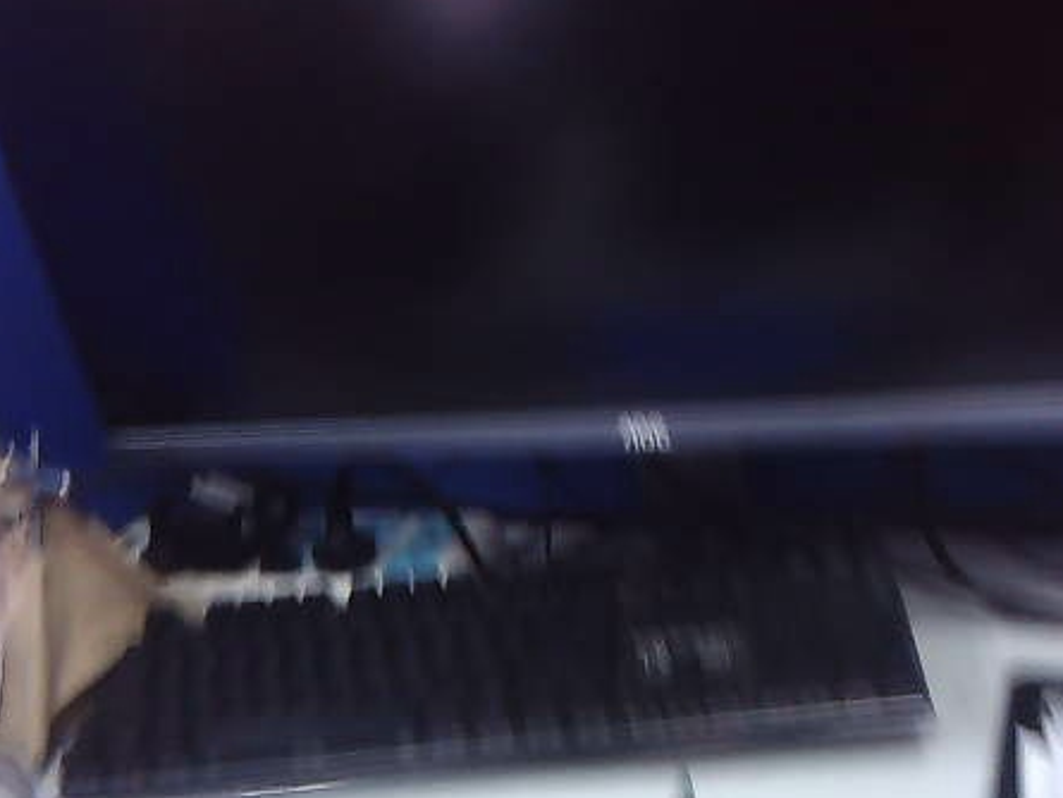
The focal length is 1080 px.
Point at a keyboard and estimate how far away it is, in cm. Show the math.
Pixel: (677, 646)
Edge pixels: (93, 692), (907, 626)
Apparent size = √((907 - 93)² + (692 - 626)²) = 817 px
Real size ≈ 41.8 cm
Distance from the camera = focal length × real size / apparent size = 1080 × 41.8 / 817 = 55.3 cm
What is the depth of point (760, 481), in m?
0.65
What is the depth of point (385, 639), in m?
0.57
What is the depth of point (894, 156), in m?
0.43
